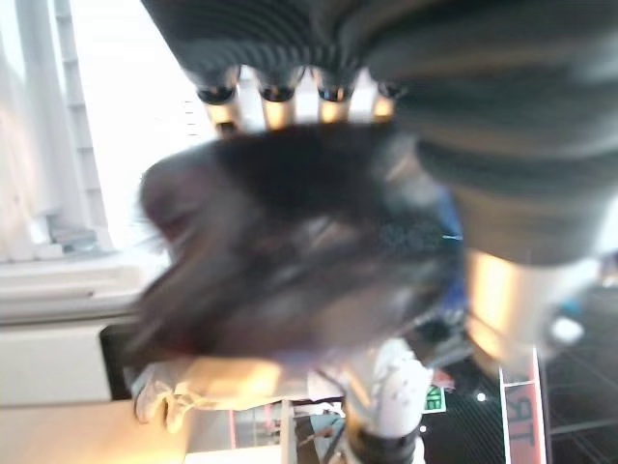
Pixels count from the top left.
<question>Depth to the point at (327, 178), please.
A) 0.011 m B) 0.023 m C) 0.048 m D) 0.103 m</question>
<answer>D) 0.103 m</answer>
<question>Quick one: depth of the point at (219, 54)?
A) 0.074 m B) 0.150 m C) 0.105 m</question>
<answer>A) 0.074 m</answer>
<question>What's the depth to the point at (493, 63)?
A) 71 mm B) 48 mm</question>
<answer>B) 48 mm</answer>
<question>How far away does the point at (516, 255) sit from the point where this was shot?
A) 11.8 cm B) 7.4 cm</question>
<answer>B) 7.4 cm</answer>
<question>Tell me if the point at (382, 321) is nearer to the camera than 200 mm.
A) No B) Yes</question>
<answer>B) Yes</answer>
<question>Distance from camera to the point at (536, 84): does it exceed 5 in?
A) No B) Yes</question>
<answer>A) No</answer>
